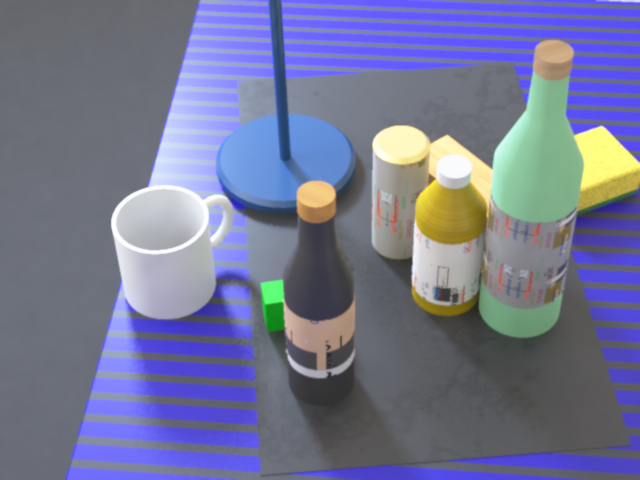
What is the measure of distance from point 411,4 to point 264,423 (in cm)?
65.0

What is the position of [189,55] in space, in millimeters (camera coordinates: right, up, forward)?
(-153, 217, 1498)

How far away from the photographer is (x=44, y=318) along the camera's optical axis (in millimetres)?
2105

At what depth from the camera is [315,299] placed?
1.03m

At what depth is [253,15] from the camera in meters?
1.55

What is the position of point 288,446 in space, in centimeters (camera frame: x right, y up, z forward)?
(-2.7, -17.9, 110.4)

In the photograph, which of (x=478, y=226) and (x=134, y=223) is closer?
(x=478, y=226)

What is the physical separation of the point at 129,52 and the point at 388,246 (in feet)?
4.89

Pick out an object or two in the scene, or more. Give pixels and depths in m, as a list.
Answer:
- can (397, 188): 1.185 m

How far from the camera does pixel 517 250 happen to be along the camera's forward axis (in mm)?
1107

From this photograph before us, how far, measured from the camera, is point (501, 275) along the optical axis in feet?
3.74

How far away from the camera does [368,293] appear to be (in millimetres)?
1227

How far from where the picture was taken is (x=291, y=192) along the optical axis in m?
1.30

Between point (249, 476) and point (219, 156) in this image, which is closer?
point (249, 476)

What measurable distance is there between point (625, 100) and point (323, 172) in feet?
1.19

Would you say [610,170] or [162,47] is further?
[162,47]

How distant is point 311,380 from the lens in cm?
111.0

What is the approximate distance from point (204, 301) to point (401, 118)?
1.107 ft
